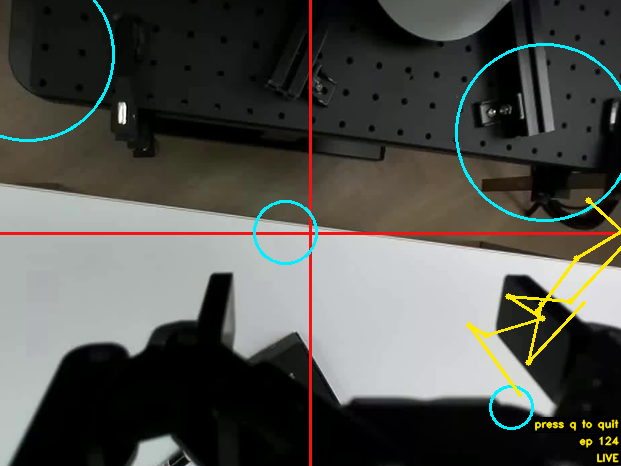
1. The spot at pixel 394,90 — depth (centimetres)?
From the viewpoint of this photo, the spot at pixel 394,90 is 49.4 centimeters away.
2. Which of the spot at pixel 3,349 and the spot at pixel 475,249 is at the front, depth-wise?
Comparing how far the spot at pixel 3,349 and the spot at pixel 475,249 are from the camera, the nearer is the spot at pixel 3,349.
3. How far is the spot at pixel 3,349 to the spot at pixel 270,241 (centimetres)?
The straight-line distance between the spot at pixel 3,349 and the spot at pixel 270,241 is 28.6 centimeters.
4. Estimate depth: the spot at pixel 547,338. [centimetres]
The spot at pixel 547,338 is at a depth of 13.7 centimeters.
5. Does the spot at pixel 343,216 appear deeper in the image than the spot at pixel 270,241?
yes
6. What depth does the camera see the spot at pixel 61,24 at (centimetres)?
The distance between the lens and the spot at pixel 61,24 is 42.1 centimeters.
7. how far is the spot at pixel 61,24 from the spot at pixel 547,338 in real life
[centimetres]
The distance separating the spot at pixel 547,338 and the spot at pixel 61,24 is roughly 45.3 centimeters.
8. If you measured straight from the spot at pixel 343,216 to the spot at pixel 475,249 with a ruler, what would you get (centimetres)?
From the spot at pixel 343,216 to the spot at pixel 475,249 it is 79.5 centimeters.
